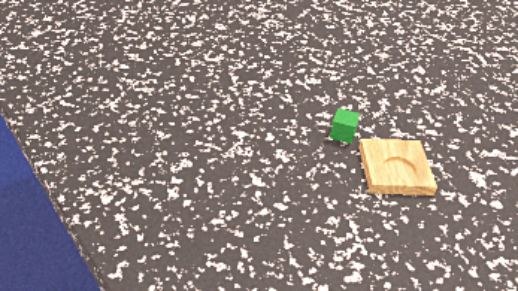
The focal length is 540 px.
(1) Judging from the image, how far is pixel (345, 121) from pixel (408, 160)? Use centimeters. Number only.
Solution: 6.9
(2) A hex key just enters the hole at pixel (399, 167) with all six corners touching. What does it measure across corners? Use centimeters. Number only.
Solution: 2.9
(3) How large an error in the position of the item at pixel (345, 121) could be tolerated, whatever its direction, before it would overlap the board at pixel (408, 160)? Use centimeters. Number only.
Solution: 0.8
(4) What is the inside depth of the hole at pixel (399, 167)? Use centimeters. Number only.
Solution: 0.4
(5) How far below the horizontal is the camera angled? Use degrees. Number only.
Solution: 43
